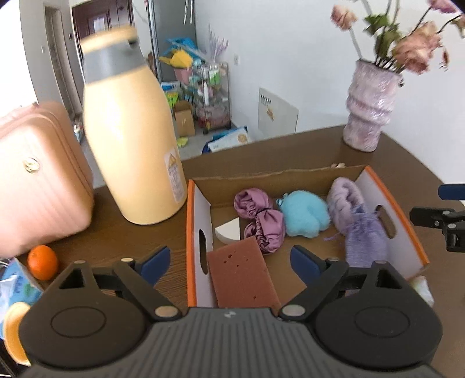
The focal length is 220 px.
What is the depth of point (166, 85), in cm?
236.8
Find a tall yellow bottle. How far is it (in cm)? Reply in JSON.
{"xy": [131, 131], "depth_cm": 25.4}
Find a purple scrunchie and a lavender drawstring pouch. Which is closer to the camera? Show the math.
Purple scrunchie: pixel (259, 218), depth ≈ 31.3 cm
Lavender drawstring pouch: pixel (366, 235), depth ≈ 26.6 cm
Depths: 26.6 < 31.3
Answer: lavender drawstring pouch
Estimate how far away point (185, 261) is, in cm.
31.6
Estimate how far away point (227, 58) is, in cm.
165.7
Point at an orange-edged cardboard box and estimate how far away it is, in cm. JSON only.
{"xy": [410, 233], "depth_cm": 25.0}
